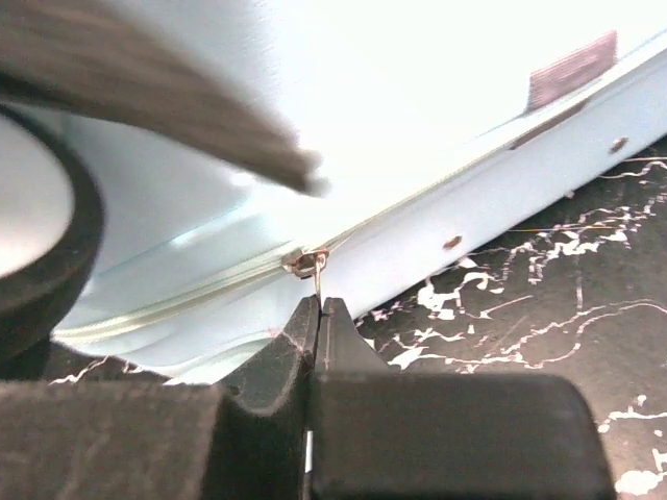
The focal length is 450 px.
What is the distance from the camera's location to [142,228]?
0.128m

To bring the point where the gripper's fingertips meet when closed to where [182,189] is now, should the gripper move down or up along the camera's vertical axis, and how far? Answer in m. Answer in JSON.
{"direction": "up", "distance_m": 0.036}

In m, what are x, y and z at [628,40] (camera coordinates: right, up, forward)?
(0.095, 0.067, 0.141)

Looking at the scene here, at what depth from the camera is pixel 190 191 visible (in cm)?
12.4

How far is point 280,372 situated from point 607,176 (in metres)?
0.253

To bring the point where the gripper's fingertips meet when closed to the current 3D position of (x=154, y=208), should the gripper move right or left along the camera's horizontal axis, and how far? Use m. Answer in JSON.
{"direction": "left", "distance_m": 0.045}

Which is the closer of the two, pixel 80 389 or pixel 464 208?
pixel 80 389

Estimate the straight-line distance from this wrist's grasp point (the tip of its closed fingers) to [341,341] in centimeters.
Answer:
4.8

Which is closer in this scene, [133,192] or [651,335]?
[133,192]

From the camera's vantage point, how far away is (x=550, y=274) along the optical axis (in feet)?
0.785

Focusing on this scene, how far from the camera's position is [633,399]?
199 mm

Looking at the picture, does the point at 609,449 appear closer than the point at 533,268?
Yes

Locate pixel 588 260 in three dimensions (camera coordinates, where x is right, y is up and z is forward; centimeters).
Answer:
(13.7, -0.6, 23.7)

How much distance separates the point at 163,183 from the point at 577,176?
207mm

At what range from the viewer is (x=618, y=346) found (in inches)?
8.36

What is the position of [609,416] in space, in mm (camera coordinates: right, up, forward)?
(125, -76, 199)

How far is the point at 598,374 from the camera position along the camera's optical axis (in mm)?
209

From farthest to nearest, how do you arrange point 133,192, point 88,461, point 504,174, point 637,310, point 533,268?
1. point 533,268
2. point 637,310
3. point 504,174
4. point 133,192
5. point 88,461

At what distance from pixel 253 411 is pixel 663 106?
25.5 centimetres

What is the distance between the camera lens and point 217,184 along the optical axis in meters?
0.126

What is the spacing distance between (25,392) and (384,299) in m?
0.212

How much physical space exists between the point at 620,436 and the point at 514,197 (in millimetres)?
117

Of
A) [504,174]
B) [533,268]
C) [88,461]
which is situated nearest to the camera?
[88,461]

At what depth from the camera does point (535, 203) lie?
0.768 ft

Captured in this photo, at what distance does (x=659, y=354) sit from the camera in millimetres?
205

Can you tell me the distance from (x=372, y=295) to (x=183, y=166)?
0.130 meters

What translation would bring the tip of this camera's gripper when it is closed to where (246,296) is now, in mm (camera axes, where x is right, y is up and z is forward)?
(-27, 3, 10)
